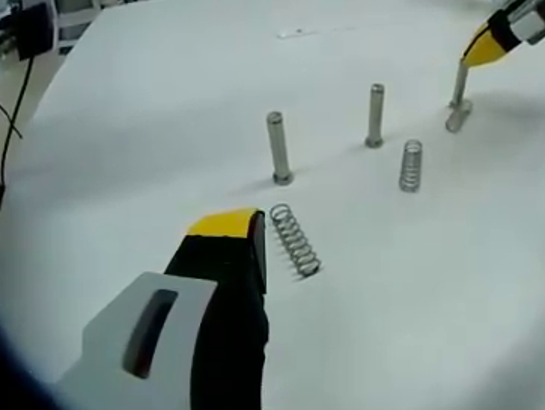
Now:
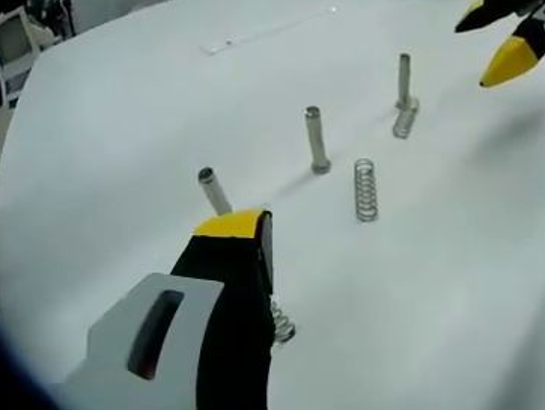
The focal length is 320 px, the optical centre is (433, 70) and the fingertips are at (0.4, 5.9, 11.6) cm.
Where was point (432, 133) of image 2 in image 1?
[480, 132]
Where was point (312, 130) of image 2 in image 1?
[374, 105]
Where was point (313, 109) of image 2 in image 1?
[379, 86]
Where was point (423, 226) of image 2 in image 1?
[459, 205]
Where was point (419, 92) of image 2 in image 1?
[473, 97]
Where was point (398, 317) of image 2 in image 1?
[420, 276]
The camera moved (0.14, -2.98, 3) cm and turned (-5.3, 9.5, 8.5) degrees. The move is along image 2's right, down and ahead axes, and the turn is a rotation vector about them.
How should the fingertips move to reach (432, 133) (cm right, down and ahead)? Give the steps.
Match in image 1: (480, 132)
Lens distortion: small
Corrected for the turn = (480, 132) rotated by (5.3, -9.5, -8.5) degrees = (433, 98)
Shift in y = 98 - 133 = -35 px
Pixels from centre = 98 - 70 = 28 px
Depth = (focal length · move down - pixels from centre · move ahead) / shift = (320 · (-2.98) - 28 · 3) / (-35) = (-953.6 - 84) / (-35) = -1037.6 / (-35) = 29.6 cm
Right of the camera ≈ -0.1 cm
Down from the camera ≈ 6.0 cm
From the fingertips = (right, down, depth) - fingertips = (-0.1, 6.0, 29.6) - (0.4, 5.9, 11.6) = (-0.5, 0.1, 18.0) cm
If I closed now, would that point be between the fingertips? no
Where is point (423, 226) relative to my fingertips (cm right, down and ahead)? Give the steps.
Match in image 1: (459, 205)
Lens distortion: too large to triangulate
Estimated depth ≈ 20.4 cm
Right of the camera ≈ -0.7 cm
Down from the camera ≈ 10.9 cm
From the fingertips = (right, down, depth) - fingertips = (-0.7, 10.9, 20.4) - (0.4, 5.9, 11.6) = (-1.1, 5.0, 8.8) cm
If I closed now, would that point be between the fingertips? no
